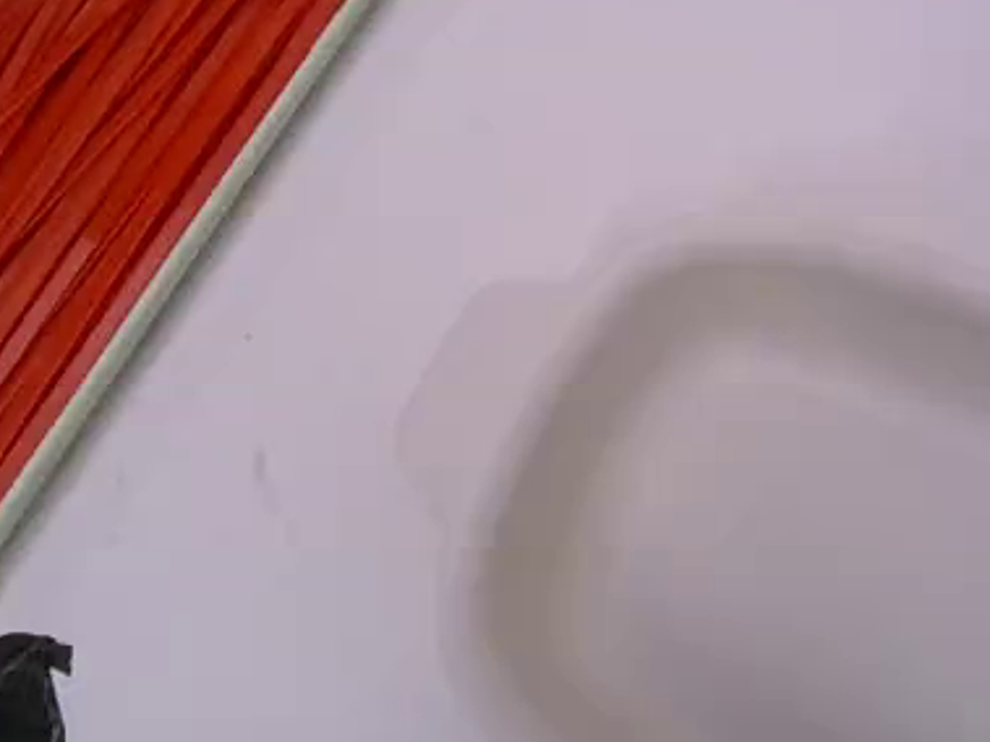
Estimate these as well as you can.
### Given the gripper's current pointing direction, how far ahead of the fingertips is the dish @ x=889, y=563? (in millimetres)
around 126 millimetres

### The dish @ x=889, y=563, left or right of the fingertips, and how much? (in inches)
right: 3.2 inches

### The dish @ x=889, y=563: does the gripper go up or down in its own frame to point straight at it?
down

